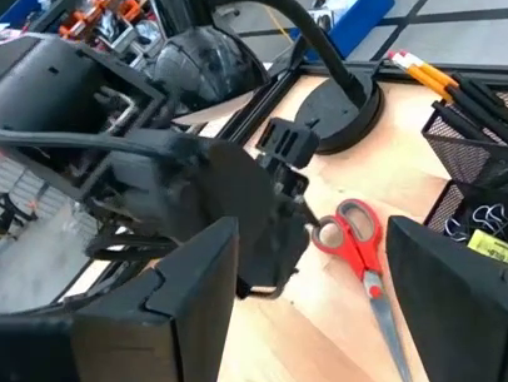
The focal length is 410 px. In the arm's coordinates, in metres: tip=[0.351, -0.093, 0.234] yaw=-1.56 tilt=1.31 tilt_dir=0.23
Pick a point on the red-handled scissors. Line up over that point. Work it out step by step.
Red-handled scissors: pixel (347, 236)
Going straight down, the gripper lands: below the image
Offset right in the image ≈ -0.097 m
Offset up in the image ≈ 0.194 m
Image right, in the arm's axes = (cos(yaw), sin(yaw)) = (cos(-1.56), sin(-1.56)) = (0.011, -1.000)
Image up, in the arm's axes = (-sin(yaw), cos(yaw)) = (1.000, 0.011)
Move = offset right × image right + offset up × image up = -0.097 × (0.011, -1.000) + 0.194 × (1.000, 0.011) = (0.193, 0.099) m
Target = tip + move = (0.351, -0.093) + (0.193, 0.099) = (0.544, 0.006) m
Distance to move = √(0.193² + 0.099²) = 0.217 m
Lined up to begin with (within 0.02 m)? 0.217 ≥ 0.02, so no
